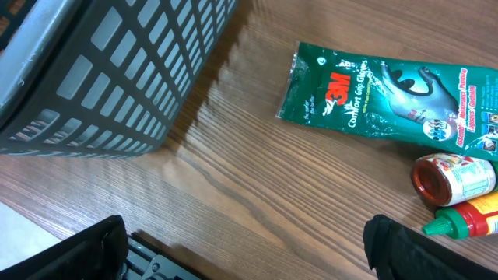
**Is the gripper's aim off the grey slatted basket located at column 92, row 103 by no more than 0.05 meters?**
no

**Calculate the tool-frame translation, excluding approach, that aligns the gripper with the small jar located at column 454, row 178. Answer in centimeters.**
24.5 centimeters to the right; 10.0 centimeters down

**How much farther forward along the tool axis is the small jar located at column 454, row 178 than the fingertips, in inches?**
approx. 7.0 inches

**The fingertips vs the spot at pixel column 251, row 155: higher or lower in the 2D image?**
lower

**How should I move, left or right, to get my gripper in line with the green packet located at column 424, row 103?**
right

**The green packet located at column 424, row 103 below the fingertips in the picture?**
no

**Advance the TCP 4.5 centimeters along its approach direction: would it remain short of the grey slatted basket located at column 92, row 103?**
yes

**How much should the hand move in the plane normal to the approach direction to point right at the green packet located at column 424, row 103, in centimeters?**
23.9 centimeters to the right; 3.3 centimeters down

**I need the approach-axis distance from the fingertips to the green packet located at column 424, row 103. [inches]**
approx. 10.2 inches

